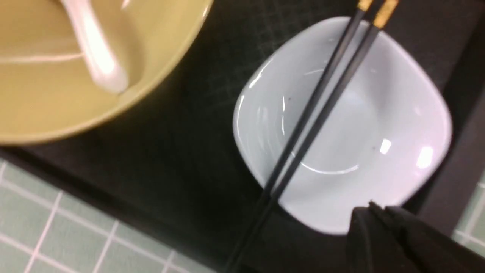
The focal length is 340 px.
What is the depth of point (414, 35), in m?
0.252
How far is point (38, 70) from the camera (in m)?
0.221
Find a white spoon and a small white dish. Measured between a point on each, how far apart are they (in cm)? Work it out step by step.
White spoon: pixel (107, 71), depth: about 18.4 cm
Small white dish: pixel (376, 154), depth: about 24.4 cm
Gap in the image plane: about 17.2 cm
Depth gap = 24.4 - 18.4 = 6.0 cm
Straight-line distance = sqrt(gap in the image plane^2 + depth gap^2) = sqrt(17.2^2 + 6.0^2) = 18.2 cm
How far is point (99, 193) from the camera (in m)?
0.256
